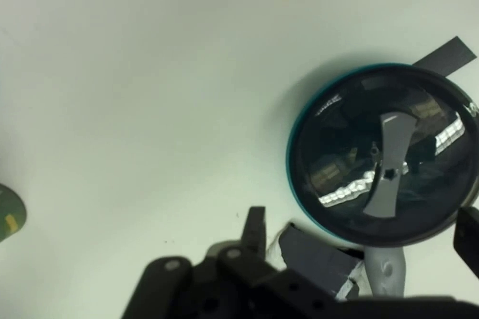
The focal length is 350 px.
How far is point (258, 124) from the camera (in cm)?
23.2
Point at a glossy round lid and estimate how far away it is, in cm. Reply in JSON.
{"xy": [388, 149], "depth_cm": 19.8}
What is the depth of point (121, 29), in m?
0.21
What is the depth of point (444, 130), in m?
0.20
